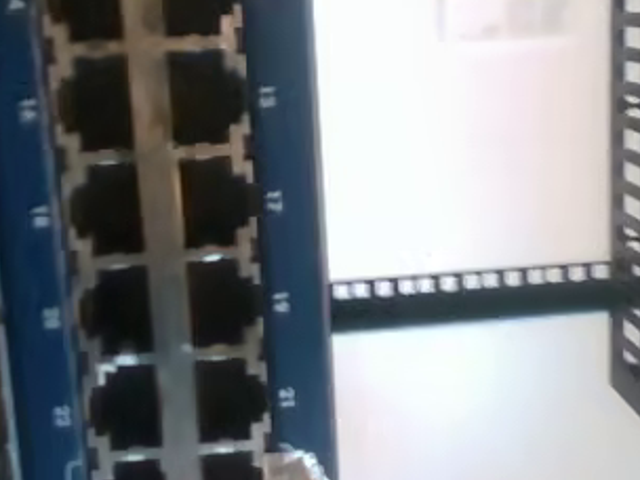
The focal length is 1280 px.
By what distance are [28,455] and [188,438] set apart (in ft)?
0.07

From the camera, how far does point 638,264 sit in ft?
1.83

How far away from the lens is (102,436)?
0.576 feet

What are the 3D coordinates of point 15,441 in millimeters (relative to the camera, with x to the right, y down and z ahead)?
(-41, 27, 172)

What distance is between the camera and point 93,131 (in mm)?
168

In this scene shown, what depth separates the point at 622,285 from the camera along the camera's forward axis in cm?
58.5

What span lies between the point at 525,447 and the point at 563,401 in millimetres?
54

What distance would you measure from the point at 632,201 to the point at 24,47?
42.8cm

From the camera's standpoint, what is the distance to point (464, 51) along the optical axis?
84.4cm

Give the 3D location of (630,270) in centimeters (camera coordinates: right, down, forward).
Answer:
(13.9, 1.4, 57.0)

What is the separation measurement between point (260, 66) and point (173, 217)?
0.02m

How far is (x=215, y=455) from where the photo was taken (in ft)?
0.58

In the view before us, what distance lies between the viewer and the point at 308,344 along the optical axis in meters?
0.17

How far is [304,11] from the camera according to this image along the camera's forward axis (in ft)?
0.55

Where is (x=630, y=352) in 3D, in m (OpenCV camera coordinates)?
(0.141, 0.051, 0.580)

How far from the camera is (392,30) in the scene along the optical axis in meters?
0.84

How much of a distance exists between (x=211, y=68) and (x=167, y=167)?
14mm
